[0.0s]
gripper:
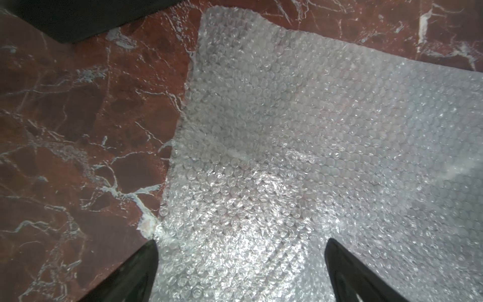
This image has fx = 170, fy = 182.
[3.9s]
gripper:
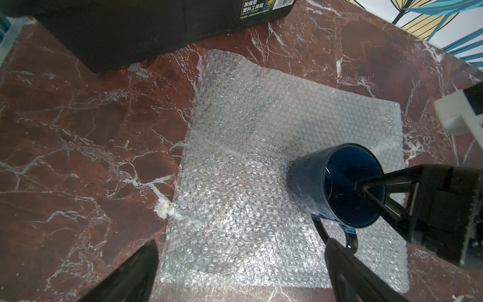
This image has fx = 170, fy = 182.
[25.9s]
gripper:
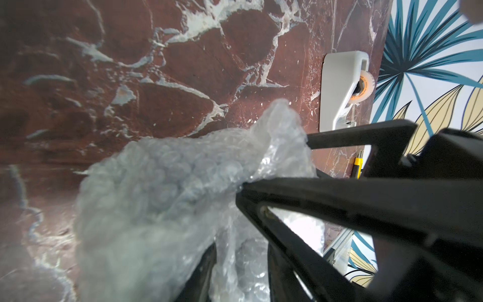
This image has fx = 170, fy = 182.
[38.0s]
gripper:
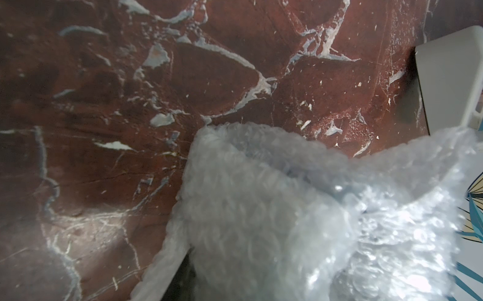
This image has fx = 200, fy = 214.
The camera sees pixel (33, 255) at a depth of 9.7 cm.
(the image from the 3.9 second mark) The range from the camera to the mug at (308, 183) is 21.6 cm.
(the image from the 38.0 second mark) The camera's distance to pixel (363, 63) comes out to 20.2 cm.
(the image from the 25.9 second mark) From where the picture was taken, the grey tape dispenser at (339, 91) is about 26.3 cm away.
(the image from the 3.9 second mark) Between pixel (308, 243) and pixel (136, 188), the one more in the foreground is pixel (136, 188).
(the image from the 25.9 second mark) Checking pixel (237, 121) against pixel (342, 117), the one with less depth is pixel (237, 121).
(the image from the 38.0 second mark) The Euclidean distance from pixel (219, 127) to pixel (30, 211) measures 10.2 cm.
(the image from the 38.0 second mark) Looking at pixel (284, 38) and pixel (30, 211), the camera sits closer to pixel (30, 211).
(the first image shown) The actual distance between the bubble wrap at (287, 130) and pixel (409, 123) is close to 14.7 cm.
